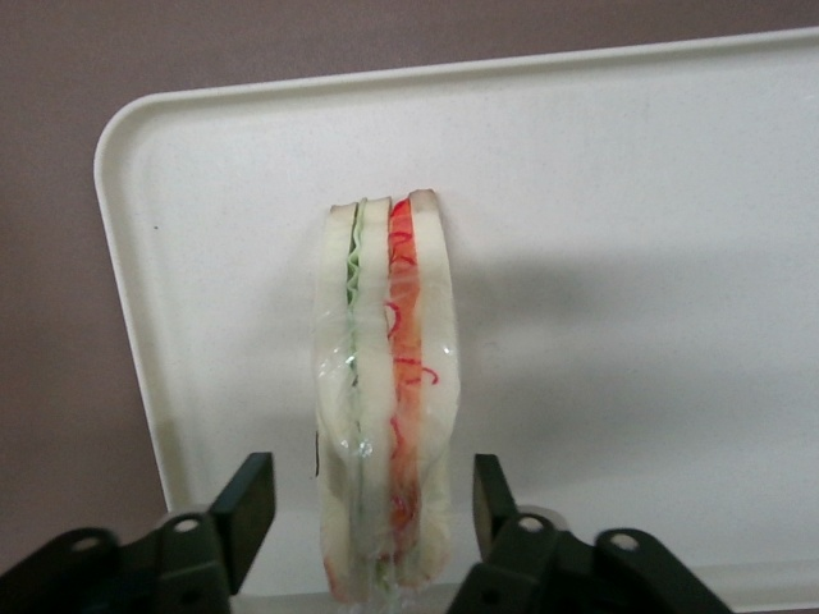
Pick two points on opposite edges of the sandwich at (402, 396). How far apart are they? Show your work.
Physical size ≈ 4.5 cm
Endpoints: (317, 399), (458, 395)
Size in pixels = sqrt((458 - 317)^2 + (399 - 395)^2) = 141 px
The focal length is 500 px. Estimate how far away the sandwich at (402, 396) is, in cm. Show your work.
Distance = focal length * physical size / size in pixels = 500 * 4.5 / 141 = 16.0 cm
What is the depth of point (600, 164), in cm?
21.4
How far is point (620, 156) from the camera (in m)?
0.213
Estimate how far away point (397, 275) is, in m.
0.183
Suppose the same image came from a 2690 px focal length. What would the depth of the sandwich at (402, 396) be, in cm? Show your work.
Distance = focal length * physical size / size in pixels = 2690 * 4.5 / 141 = 85.9 cm
